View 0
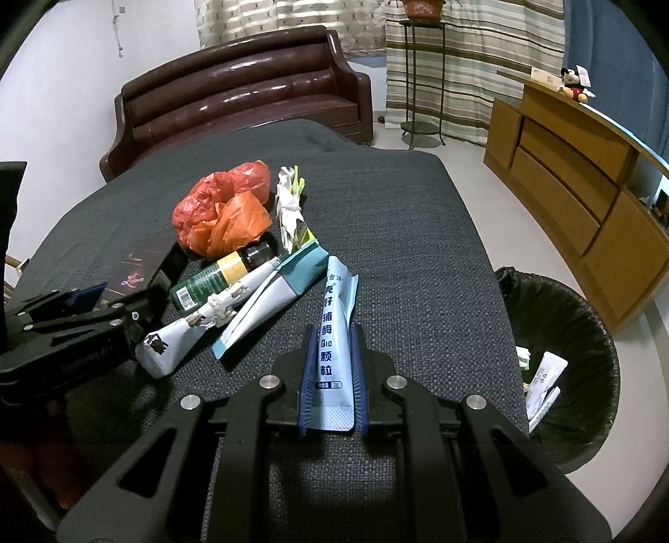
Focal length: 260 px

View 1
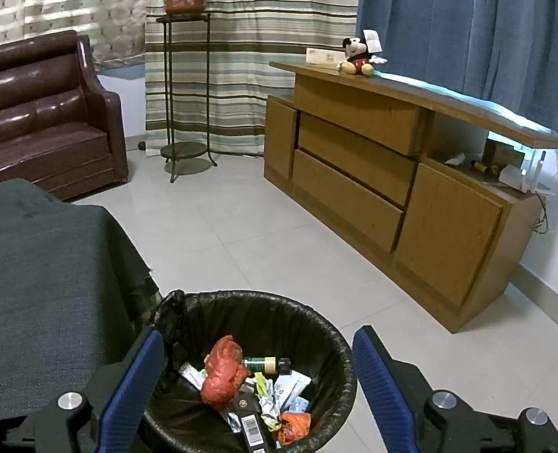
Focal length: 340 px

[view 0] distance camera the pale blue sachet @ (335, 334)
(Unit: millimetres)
around 108 mm
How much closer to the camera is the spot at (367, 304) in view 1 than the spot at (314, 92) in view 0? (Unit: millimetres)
454 mm
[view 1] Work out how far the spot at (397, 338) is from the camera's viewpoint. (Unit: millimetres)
around 975 mm
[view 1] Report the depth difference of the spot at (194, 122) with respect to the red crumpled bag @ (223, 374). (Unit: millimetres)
around 1669 mm
